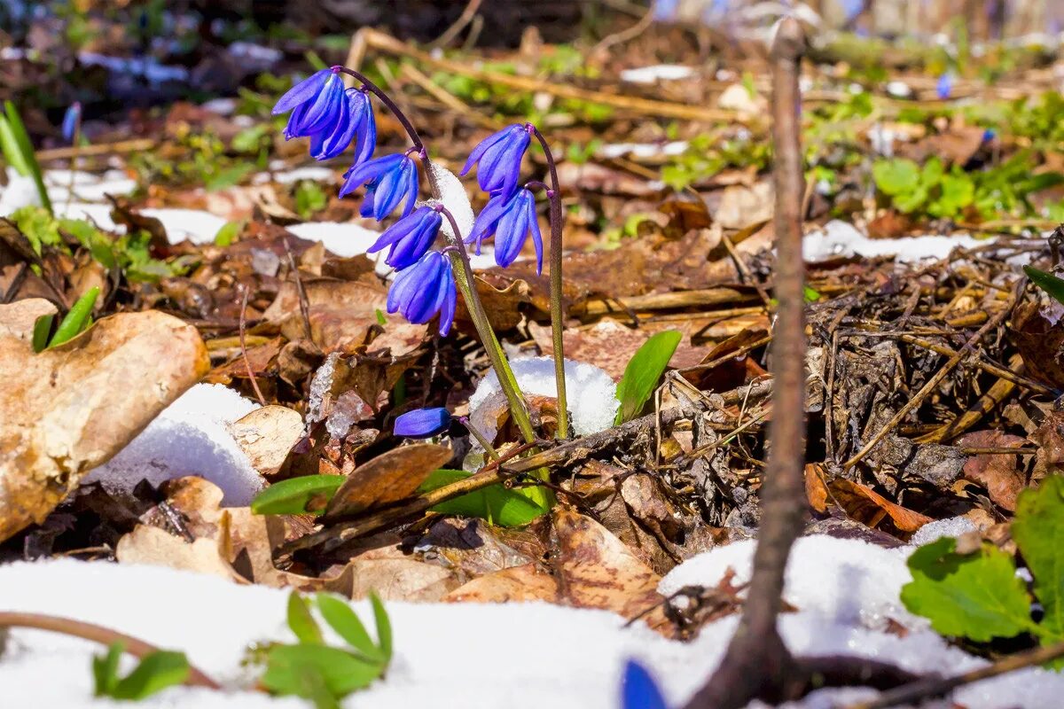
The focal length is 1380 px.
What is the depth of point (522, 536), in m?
0.486
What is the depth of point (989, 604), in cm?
38.5
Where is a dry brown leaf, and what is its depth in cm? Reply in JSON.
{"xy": [387, 479], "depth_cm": 44.5}
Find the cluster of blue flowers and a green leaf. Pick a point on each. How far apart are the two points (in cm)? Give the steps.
Cluster of blue flowers: pixel (401, 188), depth ≈ 48.5 cm
Green leaf: pixel (483, 501), depth ≈ 47.9 cm
Offset in the image plane ≈ 11.3 cm
Depth offset = 48.5 - 47.9 = 0.6 cm
Distance = sqrt(offset in the image plane^2 + depth offset^2) = sqrt(11.3^2 + 0.6^2) = 11.3 cm
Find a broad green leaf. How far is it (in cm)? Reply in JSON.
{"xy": [967, 592], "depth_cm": 38.7}
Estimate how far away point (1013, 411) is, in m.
0.546
